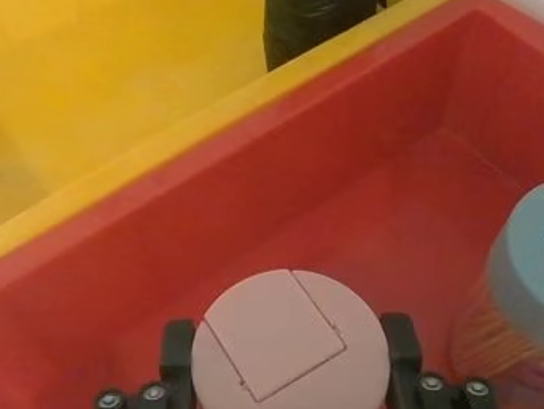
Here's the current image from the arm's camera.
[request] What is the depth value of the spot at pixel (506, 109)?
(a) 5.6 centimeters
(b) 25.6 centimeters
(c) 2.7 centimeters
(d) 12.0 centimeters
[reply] b
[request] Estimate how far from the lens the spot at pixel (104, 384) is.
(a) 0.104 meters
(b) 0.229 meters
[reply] b
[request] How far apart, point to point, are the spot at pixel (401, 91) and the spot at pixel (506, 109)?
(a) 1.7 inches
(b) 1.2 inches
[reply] a
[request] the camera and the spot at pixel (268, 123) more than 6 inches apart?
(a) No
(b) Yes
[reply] b
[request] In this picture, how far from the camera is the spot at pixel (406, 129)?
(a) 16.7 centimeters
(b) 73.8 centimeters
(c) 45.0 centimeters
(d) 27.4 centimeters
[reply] d
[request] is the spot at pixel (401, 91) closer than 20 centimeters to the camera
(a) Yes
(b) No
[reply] b
